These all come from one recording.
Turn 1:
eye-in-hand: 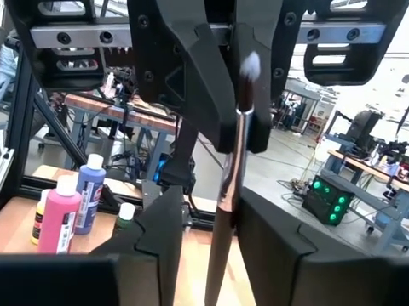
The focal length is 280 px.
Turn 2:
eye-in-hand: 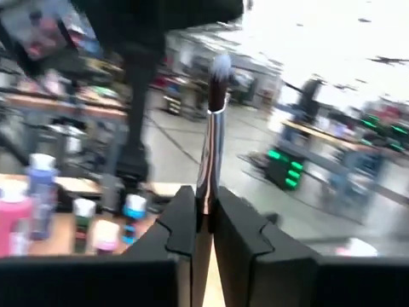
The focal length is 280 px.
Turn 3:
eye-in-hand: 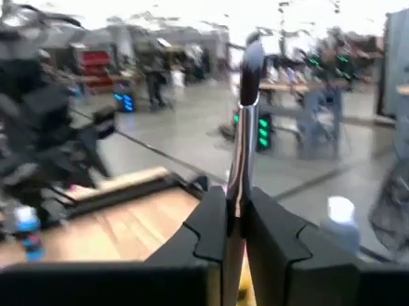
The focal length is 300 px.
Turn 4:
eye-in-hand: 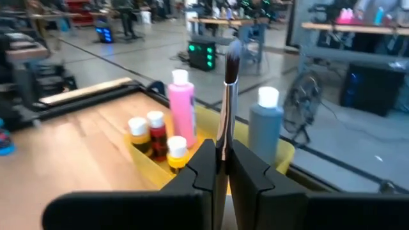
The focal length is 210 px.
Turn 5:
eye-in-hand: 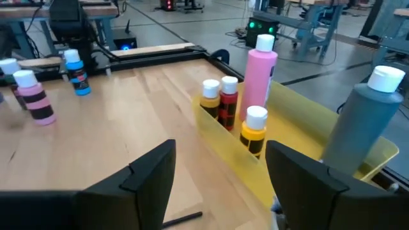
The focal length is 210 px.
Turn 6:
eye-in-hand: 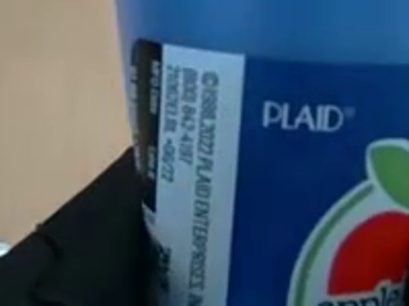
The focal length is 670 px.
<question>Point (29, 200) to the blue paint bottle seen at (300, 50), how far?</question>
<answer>22.7 centimetres.</answer>
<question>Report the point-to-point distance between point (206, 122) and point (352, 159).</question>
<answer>1.6 centimetres.</answer>
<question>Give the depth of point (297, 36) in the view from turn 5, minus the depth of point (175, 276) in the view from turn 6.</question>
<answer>333.0 centimetres.</answer>
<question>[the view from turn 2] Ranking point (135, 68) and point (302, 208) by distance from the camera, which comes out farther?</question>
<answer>Point (302, 208).</answer>
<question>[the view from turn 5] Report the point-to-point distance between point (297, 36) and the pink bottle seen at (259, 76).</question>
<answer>359.1 centimetres.</answer>
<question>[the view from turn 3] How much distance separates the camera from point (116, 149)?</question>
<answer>423.1 centimetres.</answer>
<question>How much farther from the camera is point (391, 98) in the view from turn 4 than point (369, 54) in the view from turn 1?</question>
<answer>196.7 centimetres.</answer>
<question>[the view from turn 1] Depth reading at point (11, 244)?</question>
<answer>45.5 centimetres.</answer>
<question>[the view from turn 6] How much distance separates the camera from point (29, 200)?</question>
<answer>27.9 centimetres.</answer>
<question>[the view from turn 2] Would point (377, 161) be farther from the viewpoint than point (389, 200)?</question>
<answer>Nope.</answer>
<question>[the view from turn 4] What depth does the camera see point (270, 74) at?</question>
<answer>342.2 centimetres.</answer>
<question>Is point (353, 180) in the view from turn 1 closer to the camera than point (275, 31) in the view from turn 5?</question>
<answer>Nope.</answer>
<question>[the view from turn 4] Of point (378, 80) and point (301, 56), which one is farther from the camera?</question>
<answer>Point (301, 56).</answer>
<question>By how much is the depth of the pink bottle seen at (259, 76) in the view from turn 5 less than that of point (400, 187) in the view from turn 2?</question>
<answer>425.8 centimetres.</answer>
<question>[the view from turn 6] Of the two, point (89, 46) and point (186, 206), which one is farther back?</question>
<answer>Point (89, 46).</answer>
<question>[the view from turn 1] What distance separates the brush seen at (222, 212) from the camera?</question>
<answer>9.9 centimetres.</answer>
